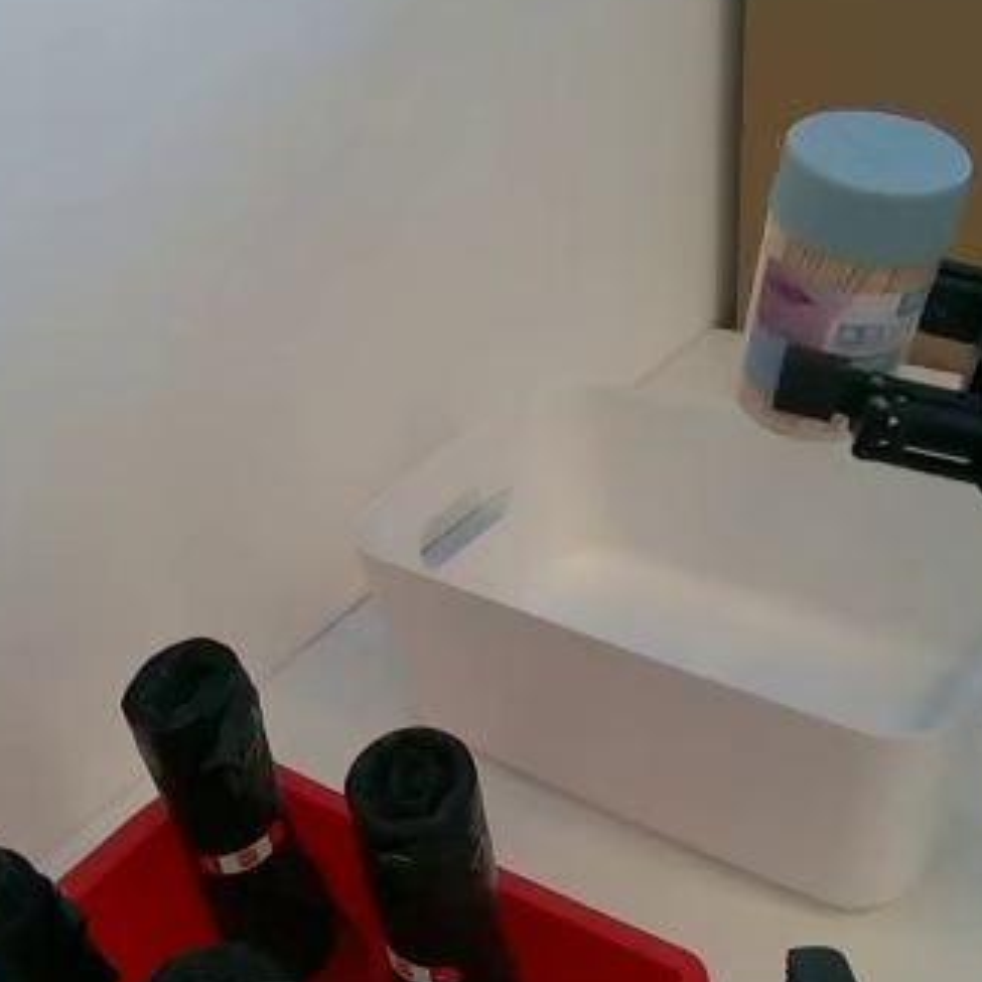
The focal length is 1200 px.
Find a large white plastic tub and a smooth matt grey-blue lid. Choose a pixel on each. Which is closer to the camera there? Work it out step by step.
Large white plastic tub: at (741, 633), depth ≈ 66.3 cm
Smooth matt grey-blue lid: at (868, 185), depth ≈ 31.1 cm
Depths: 31.1 < 66.3
Closer: smooth matt grey-blue lid
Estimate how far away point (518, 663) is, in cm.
53.6
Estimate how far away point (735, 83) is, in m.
0.933
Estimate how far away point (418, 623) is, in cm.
56.9
